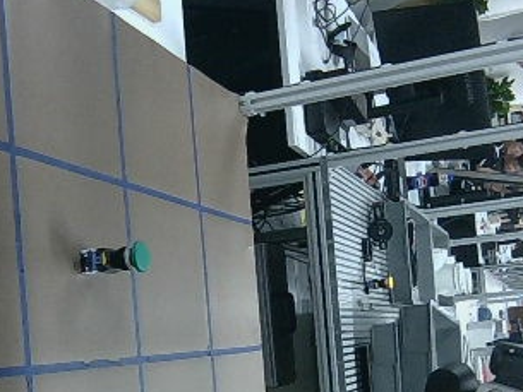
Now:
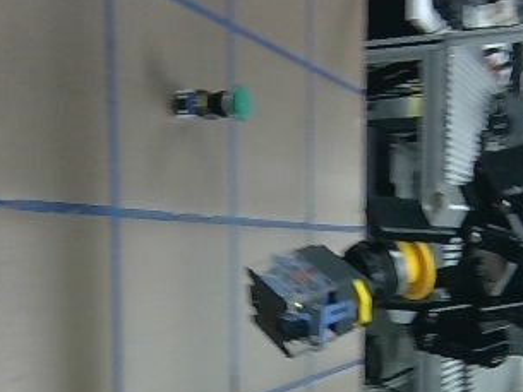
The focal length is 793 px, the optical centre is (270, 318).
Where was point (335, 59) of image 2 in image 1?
[223, 197]
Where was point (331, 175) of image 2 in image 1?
[228, 304]
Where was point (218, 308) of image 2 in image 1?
out of view
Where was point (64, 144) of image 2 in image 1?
out of view
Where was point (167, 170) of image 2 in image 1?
[75, 324]
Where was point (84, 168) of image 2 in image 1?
out of view
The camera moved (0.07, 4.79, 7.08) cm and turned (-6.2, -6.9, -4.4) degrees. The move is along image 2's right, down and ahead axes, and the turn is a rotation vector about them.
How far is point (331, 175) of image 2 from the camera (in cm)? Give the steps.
Same point in image 1: (228, 304)
Lens distortion: small
Corrected for the turn = (228, 304) rotated by (6.2, 6.9, 4.4) degrees = (328, 218)
Parallax in y = 218 - 175 = 43 px
Pixels from centre = 218 - 318 = -100 px
Depth = (focal length * move down - pixels from centre * move ahead) / parallax = (793 * 4.79 - (-100) * 7.08) / 43 = (3798.47 - (-708)) / 43 = 4506.47 / 43 = 104.8 cm
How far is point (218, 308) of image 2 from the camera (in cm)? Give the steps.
Same point in image 1: out of view, so can't triangulate
Depth by eye ~ 84.7 cm
